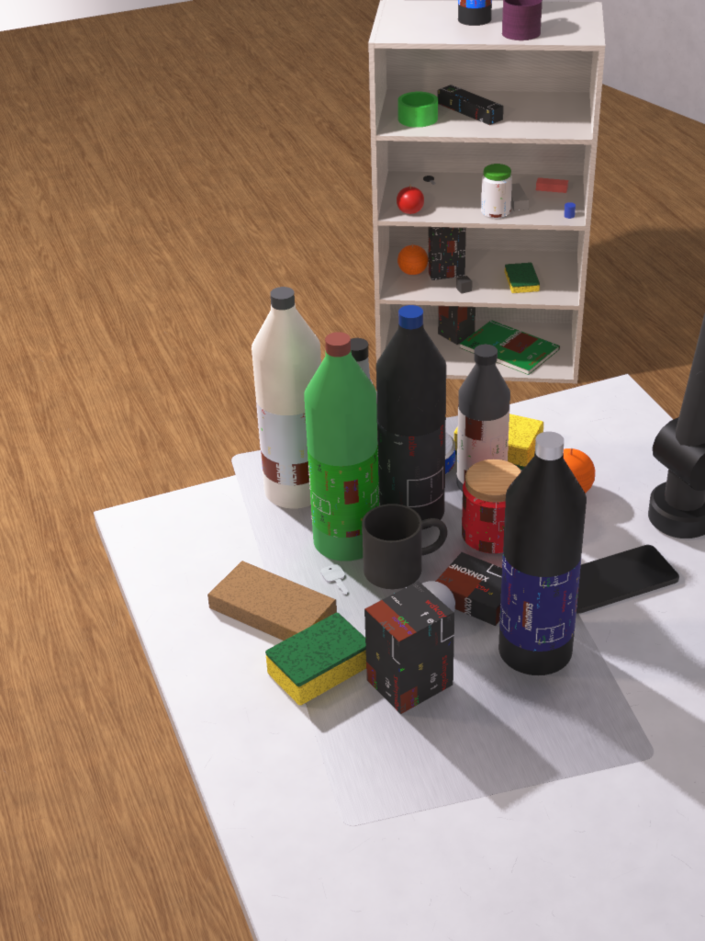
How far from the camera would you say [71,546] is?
3098mm

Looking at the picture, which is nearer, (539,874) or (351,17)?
(539,874)

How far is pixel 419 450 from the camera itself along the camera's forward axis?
5.776 feet

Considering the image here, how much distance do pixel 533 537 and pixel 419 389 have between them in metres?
0.288

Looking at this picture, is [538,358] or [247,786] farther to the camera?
[538,358]

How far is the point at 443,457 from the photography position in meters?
1.802

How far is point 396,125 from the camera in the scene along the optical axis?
10.595ft

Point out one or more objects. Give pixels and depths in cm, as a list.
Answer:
- box [269,601]: 170.5 cm
- mug [396,555]: 171.8 cm

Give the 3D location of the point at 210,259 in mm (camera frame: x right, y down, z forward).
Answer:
(-420, -623, 4109)

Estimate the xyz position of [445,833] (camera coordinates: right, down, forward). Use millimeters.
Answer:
(98, 380, 1454)

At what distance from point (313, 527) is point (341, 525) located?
0.186ft

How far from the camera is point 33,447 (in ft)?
11.146

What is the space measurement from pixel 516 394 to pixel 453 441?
5.261 ft

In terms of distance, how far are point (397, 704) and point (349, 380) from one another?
0.383 meters

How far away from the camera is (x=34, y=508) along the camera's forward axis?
10.524 feet

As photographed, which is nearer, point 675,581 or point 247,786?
point 247,786

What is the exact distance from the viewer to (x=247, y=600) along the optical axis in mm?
1708

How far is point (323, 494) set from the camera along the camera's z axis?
5.709 feet
